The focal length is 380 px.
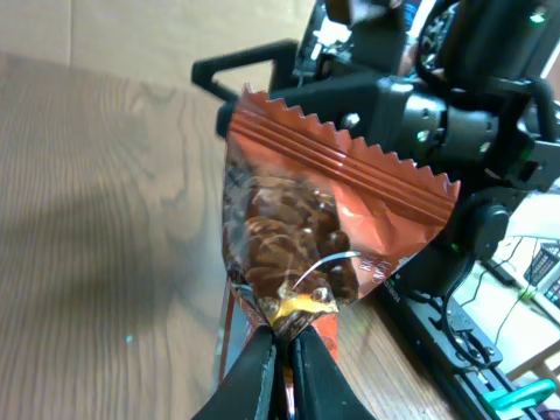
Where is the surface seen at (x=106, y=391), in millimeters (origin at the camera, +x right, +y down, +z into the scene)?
(-107, 112, 233)

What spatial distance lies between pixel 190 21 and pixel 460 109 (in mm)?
587

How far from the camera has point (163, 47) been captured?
0.697m

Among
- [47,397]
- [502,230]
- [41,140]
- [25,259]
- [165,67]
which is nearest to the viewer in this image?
[47,397]

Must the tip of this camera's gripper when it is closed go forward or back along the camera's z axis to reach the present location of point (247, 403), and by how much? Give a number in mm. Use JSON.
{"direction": "back", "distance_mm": 36}

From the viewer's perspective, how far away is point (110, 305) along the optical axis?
0.287 m

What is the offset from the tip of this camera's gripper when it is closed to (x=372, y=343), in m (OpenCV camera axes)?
(0.086, 0.089, 0.251)

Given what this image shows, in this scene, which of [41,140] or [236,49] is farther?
[236,49]

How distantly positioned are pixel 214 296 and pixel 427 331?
0.653 ft

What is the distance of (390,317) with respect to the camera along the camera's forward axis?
384 mm

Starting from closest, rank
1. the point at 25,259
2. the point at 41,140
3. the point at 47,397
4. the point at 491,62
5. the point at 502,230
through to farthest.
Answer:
the point at 47,397 → the point at 491,62 → the point at 25,259 → the point at 502,230 → the point at 41,140

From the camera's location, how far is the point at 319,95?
183 mm

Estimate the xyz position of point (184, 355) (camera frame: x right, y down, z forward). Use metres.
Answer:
(-0.069, 0.105, 0.273)

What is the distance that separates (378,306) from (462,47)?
25.4 cm

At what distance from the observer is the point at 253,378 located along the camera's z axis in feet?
0.220

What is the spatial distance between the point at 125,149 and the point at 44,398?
0.338 m

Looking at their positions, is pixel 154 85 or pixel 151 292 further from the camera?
pixel 154 85

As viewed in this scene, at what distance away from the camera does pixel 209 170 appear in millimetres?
519

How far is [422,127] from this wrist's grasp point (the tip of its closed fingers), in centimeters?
19.4

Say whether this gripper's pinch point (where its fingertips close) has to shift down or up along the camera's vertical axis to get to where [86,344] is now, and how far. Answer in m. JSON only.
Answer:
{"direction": "down", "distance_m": 0.057}

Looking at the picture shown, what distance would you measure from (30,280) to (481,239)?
1.161 feet

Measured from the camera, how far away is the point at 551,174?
0.285m

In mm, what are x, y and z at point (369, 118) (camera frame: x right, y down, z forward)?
(44, -45, 186)

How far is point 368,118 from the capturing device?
186mm

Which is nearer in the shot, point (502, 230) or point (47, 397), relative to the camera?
point (47, 397)

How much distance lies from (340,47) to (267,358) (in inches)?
8.75

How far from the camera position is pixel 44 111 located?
1.668ft
